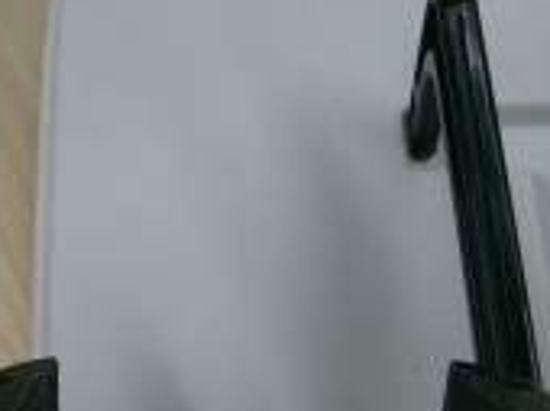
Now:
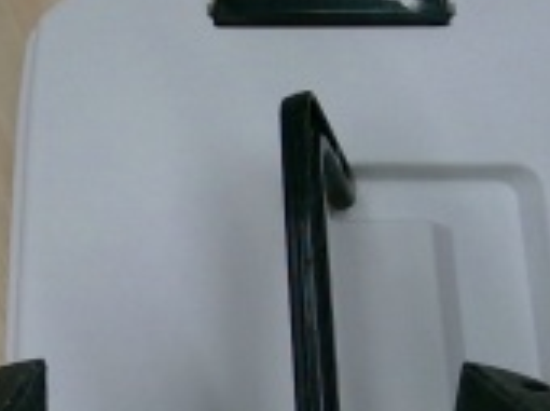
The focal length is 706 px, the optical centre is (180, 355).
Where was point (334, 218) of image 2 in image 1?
[415, 167]
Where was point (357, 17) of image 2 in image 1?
out of view
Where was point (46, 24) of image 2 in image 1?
out of view
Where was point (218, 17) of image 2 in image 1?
out of view
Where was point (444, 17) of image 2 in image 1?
out of view
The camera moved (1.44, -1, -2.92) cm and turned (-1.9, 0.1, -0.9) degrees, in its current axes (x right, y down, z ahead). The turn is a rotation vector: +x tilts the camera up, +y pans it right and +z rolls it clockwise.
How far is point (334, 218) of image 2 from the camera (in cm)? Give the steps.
In image 1: (415, 167)
Lens distortion: small
Without the rotation = (415, 167) rotated by (1.9, -0.1, 0.9) degrees = (419, 146)
Shift in x = 419 − 334 = 85 px
Pixels from centre = 419 − 180 = 239 px
Depth = (focal length × move right − pixels from centre × move ahead) / shift = (706 × 1.44 − 239 × (-2.92)) / 85 = (1016.64 − (-697.88)) / 85 = 1714.52 / 85 = 20.2 cm
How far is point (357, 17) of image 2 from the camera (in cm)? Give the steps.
In image 1: out of view, so can't triangulate
Depth by eye ≈ 20.7 cm
